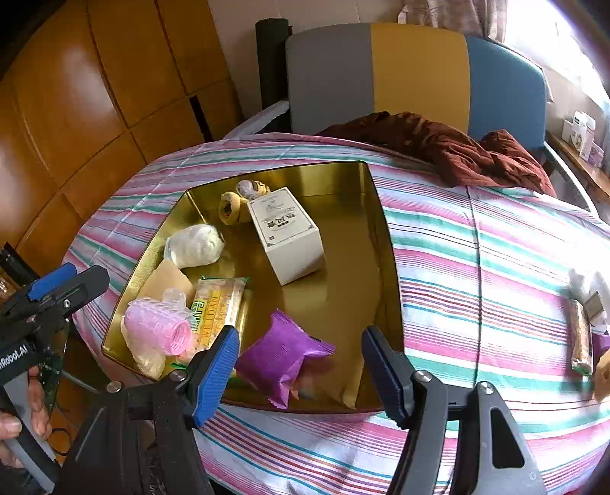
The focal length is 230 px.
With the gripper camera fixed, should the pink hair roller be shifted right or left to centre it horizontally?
right
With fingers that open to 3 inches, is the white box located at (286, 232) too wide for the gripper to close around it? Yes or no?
no
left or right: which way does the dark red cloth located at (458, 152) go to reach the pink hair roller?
left
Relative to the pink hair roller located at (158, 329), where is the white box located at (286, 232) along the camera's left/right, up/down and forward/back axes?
right by 4.0 inches, up by 3.2 inches and forward by 2.1 inches
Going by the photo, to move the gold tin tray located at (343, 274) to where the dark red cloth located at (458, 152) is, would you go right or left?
right
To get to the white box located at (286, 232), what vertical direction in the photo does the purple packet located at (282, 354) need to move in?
up
